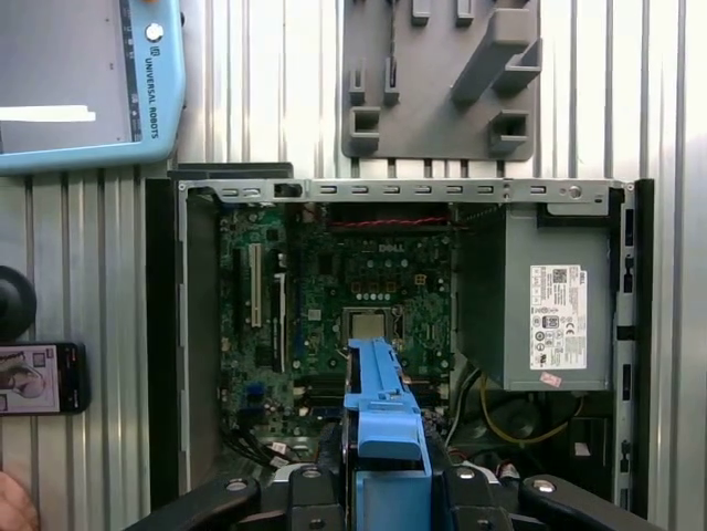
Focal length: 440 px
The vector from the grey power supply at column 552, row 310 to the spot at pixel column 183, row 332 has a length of 0.269 m.
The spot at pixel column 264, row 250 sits 0.456 m from the camera.
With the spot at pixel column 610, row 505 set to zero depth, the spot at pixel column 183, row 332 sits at 0.212 m.
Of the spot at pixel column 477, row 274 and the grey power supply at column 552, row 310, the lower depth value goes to the grey power supply at column 552, row 310.
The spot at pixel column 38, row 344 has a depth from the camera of 0.465 m.
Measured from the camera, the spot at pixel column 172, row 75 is 0.430 m away.
